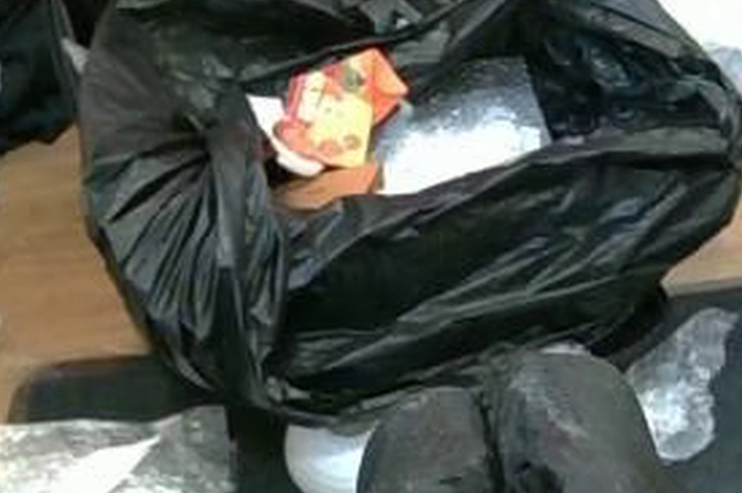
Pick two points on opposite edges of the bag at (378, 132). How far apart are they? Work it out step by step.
Physical span ≈ 50.2 cm
Endpoints: (84, 184), (719, 72)
Span in the image = √((719 − 84)² + (184 − 72)²) = 645 px
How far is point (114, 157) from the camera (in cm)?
74.3
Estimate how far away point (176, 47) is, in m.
0.938
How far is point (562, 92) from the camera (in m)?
0.989
